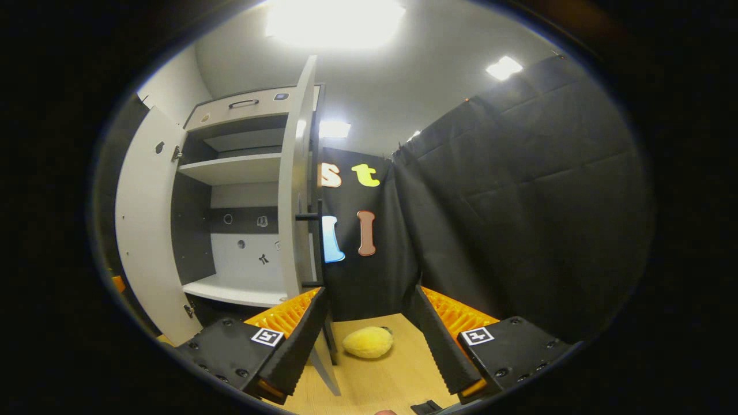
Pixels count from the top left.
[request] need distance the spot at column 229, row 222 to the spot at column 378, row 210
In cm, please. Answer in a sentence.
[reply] The spot at column 229, row 222 and the spot at column 378, row 210 sit about 89.0 cm from each other.
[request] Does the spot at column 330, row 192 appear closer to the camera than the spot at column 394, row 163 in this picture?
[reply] Yes.
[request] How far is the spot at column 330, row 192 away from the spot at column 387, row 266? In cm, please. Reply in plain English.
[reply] Straight-line distance, the spot at column 330, row 192 to the spot at column 387, row 266: 64.1 cm.
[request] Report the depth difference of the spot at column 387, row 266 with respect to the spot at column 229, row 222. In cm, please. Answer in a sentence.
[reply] The extra depth of the spot at column 387, row 266 over the spot at column 229, row 222 is 50.7 cm.
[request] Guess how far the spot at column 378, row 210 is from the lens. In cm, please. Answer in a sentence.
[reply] In camera coordinates, the spot at column 378, row 210 has a depth of 120.7 cm.
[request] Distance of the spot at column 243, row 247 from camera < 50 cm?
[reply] No.
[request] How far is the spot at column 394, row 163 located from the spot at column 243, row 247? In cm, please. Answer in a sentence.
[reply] distance from the spot at column 394, row 163 to the spot at column 243, row 247 is roughly 129.6 cm
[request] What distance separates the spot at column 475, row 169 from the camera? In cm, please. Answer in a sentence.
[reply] Seen from the camera, the spot at column 475, row 169 lies at a depth of 80.4 cm.
